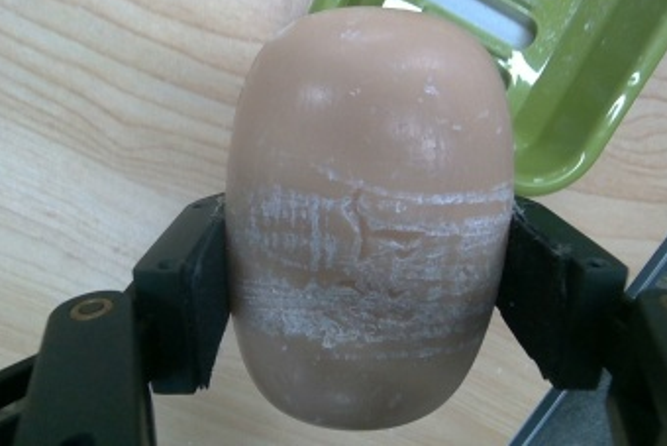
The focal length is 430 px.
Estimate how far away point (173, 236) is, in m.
0.077
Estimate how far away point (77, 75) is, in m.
0.145
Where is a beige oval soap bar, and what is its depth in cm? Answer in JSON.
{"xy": [369, 193], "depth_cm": 6.7}
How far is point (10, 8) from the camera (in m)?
0.138
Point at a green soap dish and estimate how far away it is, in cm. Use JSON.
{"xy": [575, 30], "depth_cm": 14.1}
